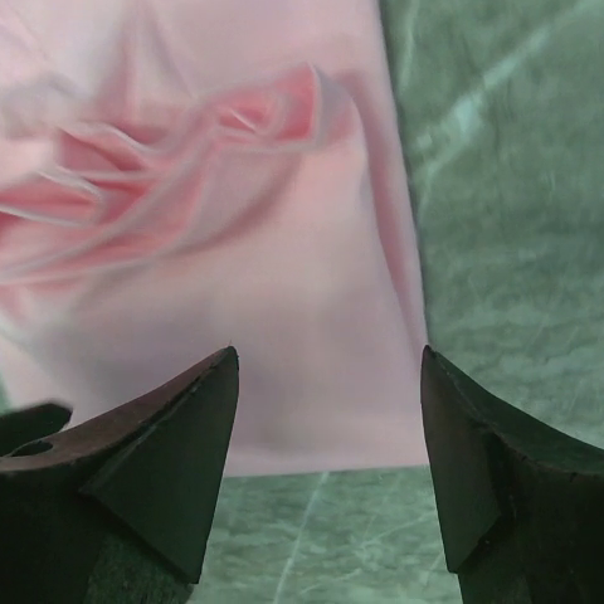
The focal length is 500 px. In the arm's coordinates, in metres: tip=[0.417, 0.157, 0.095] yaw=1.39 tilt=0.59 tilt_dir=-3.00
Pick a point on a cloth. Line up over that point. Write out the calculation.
Cloth: at (174, 185)
Where the gripper would land: (370, 287)
Offset right in the picture ~ -0.090 m
Offset up in the picture ~ 0.043 m
Picture right, in the arm's axes = (cos(yaw), sin(yaw)) = (cos(1.39), sin(1.39)) = (0.180, 0.984)
Picture up, in the arm's axes = (-sin(yaw), cos(yaw)) = (-0.984, 0.180)
Move = offset right * picture right + offset up * picture up = -0.090 * (0.180, 0.984) + 0.043 * (-0.984, 0.180) = (-0.059, -0.081) m
Target = tip + move = (0.417, 0.157) + (-0.059, -0.081) = (0.358, 0.076) m
Distance to move = sqrt((-0.059)**2 + (-0.081)**2) = 0.100 m
Lined up already (within 0.02 m)? 0.100 >= 0.02, so no
